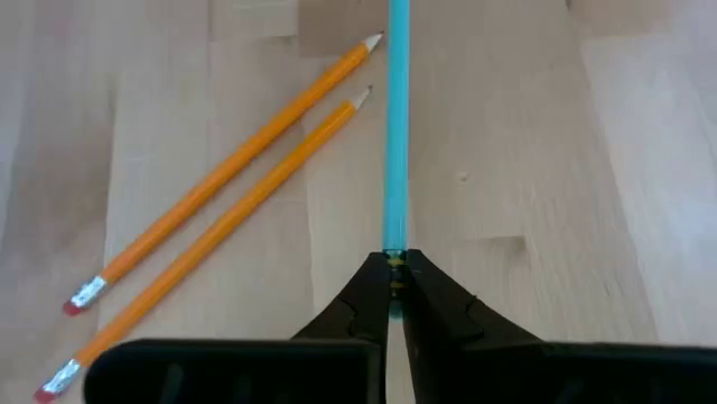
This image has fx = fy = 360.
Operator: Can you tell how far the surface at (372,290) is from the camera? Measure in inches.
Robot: It's 3.1 in away.
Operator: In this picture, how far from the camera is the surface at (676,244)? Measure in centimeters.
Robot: Its depth is about 15.4 cm.
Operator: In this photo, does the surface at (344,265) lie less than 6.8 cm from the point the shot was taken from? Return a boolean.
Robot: false
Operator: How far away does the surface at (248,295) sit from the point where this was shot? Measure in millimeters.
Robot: Looks like 154 mm.
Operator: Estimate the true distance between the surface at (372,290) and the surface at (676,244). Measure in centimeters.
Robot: About 15.3 cm apart.
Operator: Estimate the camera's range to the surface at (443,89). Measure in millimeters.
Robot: 175 mm, roughly.
